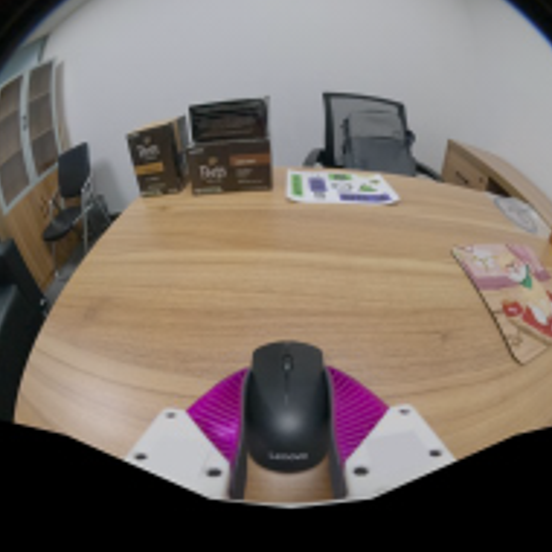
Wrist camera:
Depth estimate for the surface at (361, 207), please. Tell me briefly.
Approximately 38.9 cm.
Depth estimate for the surface at (257, 65), please. Tell me briefly.
Approximately 110.5 cm.
Depth estimate for the surface at (251, 213), please. Tell me briefly.
Approximately 38.4 cm.
